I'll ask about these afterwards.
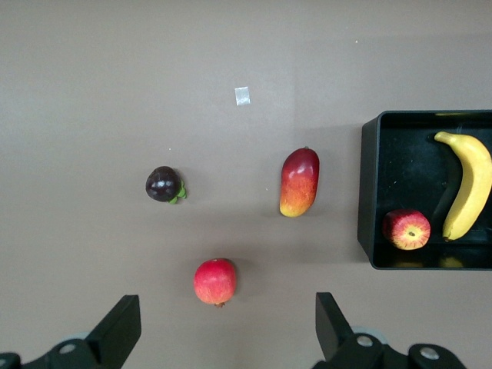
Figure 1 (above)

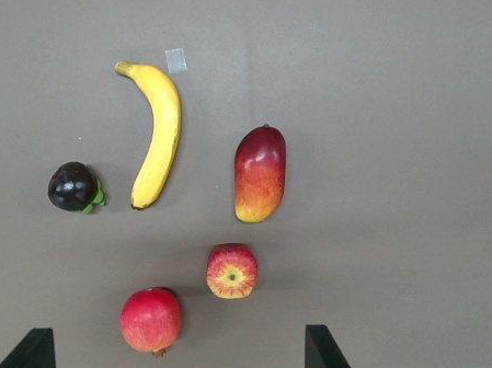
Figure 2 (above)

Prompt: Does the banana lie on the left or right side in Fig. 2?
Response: left

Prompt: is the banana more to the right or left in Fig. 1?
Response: right

